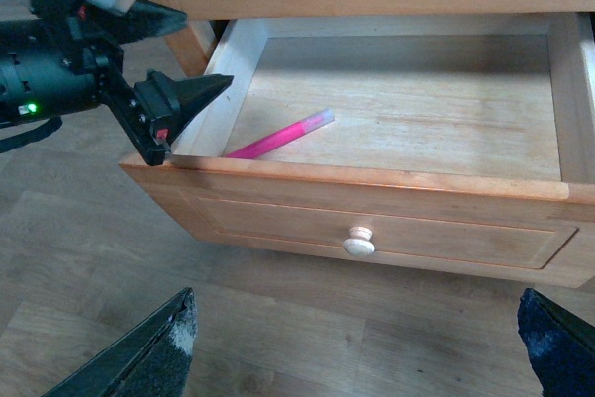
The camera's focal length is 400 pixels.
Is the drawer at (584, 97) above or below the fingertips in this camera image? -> above
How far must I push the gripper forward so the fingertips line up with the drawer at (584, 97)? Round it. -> about 0.23 m
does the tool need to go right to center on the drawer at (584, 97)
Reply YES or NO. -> YES
